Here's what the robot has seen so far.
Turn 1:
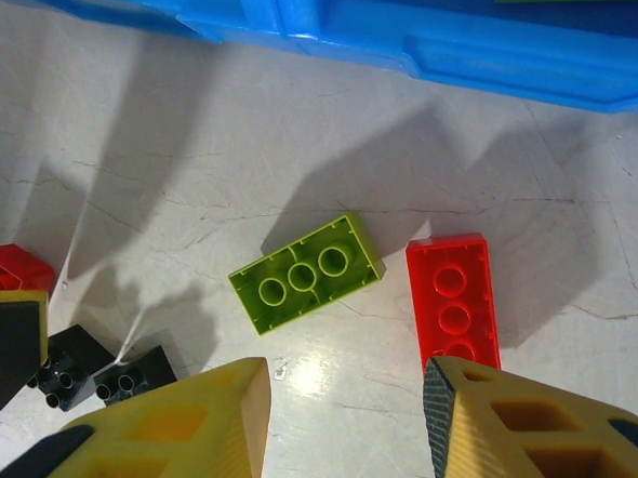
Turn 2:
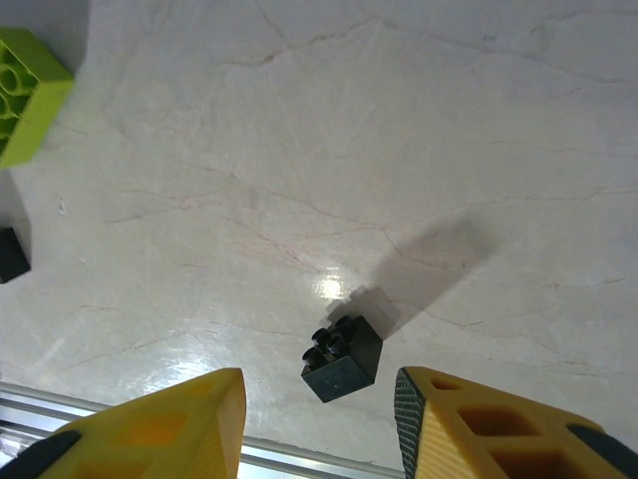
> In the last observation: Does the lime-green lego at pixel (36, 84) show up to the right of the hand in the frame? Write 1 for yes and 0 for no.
0
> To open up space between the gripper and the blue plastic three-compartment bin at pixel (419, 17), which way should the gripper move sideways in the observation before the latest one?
Left
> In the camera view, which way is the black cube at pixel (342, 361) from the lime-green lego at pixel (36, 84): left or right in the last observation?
Right
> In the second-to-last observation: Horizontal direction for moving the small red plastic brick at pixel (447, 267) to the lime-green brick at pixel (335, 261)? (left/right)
Left
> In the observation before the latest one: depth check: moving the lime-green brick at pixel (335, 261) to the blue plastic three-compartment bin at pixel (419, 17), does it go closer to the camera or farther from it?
Closer
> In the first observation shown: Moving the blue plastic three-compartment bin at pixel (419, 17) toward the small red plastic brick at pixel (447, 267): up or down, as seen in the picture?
Down
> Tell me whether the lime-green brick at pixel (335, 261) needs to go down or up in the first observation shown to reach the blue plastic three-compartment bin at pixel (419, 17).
Up
